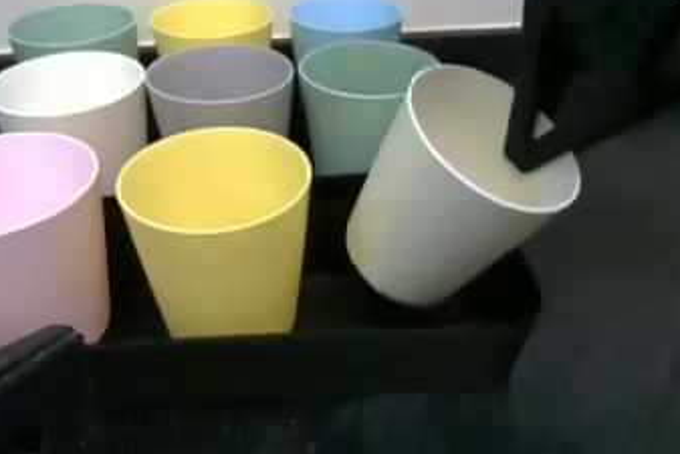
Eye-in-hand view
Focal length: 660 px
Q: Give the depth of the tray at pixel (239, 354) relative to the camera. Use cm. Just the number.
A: 25.8
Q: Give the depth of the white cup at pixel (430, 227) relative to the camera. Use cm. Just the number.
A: 24.5
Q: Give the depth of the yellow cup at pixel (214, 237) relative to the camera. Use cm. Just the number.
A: 22.9
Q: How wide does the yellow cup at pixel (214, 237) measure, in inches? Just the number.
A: 2.5
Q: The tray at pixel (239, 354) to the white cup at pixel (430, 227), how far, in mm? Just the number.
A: 91
